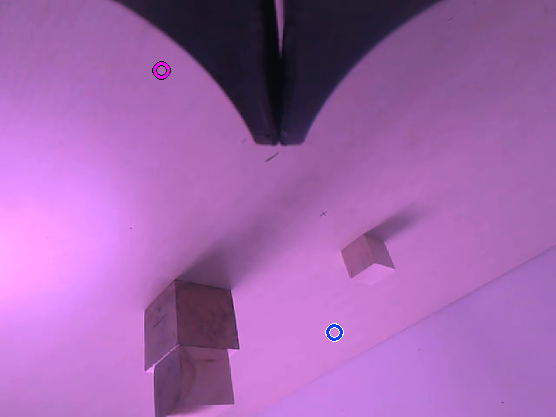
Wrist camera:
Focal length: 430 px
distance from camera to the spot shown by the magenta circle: 0.274 m
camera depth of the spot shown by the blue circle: 0.694 m
